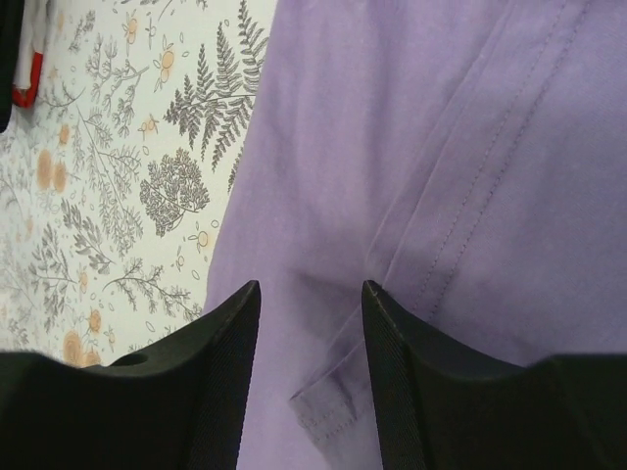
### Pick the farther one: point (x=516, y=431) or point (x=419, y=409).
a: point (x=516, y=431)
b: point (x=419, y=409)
b: point (x=419, y=409)

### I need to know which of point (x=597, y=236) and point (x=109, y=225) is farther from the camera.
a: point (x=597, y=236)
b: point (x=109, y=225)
b: point (x=109, y=225)

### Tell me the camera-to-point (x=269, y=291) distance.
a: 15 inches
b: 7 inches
b: 7 inches

